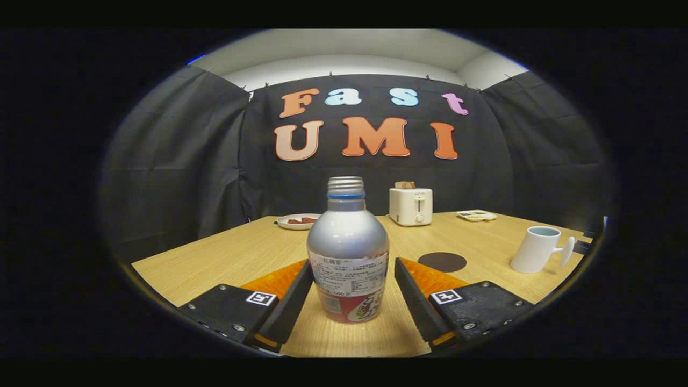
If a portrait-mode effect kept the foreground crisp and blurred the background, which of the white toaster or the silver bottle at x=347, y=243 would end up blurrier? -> the white toaster
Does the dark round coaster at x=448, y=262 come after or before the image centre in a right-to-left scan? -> before
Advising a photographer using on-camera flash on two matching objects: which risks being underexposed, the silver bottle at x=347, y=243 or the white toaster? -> the white toaster
